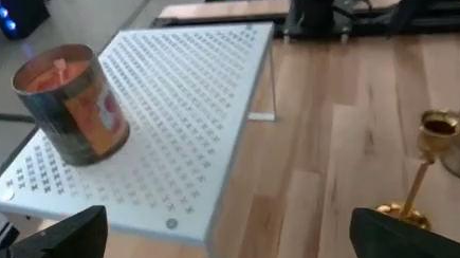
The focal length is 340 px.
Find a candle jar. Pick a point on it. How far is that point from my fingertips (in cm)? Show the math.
Where the fingertips would meet: at (229, 229), depth ≈ 11.0 cm
Candle jar: at (86, 128), depth ≈ 30.1 cm
Forward = object depth - fingertip depth = 30.1 - 11.0 = 19.1 cm
Right of the fingertips ≈ -10.8 cm
Down from the fingertips ≈ -5.5 cm
Distance = √(forward² + right² + down²) = √(19.1² + (-10.8)² + (-5.5)²) = 22.6 cm
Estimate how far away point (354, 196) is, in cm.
42.4
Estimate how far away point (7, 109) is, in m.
2.458
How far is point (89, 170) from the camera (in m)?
0.326
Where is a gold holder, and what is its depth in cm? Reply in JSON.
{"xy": [443, 125], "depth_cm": 27.7}
